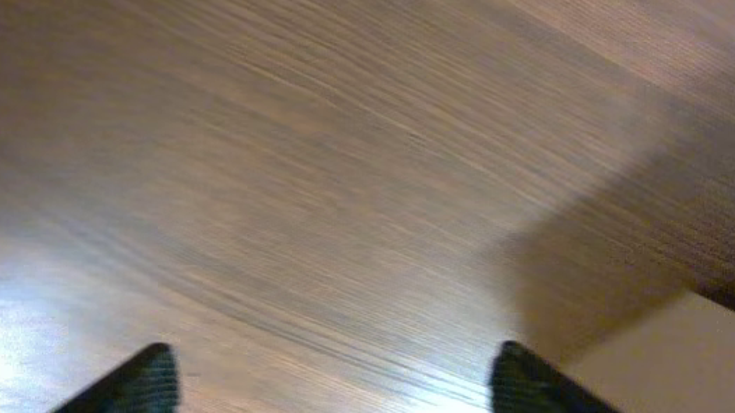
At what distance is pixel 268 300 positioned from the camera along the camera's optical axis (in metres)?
0.319

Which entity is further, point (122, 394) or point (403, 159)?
point (403, 159)

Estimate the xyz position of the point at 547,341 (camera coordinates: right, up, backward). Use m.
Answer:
(0.132, -0.099, -0.342)

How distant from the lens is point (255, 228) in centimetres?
30.9

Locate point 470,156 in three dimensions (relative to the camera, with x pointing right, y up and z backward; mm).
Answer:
(69, 34, -312)

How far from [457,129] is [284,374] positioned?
8.46 inches

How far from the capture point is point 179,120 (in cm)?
29.1

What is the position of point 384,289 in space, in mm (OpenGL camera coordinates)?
(12, -59, -325)

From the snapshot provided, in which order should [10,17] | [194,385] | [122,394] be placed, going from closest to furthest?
[122,394] → [10,17] → [194,385]

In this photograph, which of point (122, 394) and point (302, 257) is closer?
point (122, 394)

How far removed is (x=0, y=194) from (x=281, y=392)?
240 mm

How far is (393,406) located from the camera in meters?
0.343

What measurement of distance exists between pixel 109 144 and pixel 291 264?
0.478ft

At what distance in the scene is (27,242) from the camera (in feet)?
0.974

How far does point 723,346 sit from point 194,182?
349mm

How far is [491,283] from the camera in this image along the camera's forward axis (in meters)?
0.330

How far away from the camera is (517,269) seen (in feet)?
1.083

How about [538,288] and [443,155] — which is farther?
[538,288]

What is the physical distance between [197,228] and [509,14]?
0.820 feet

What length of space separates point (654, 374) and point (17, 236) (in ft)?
1.412

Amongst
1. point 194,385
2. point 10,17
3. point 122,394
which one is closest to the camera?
point 122,394

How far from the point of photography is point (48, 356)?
313mm

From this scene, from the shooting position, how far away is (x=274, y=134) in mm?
298
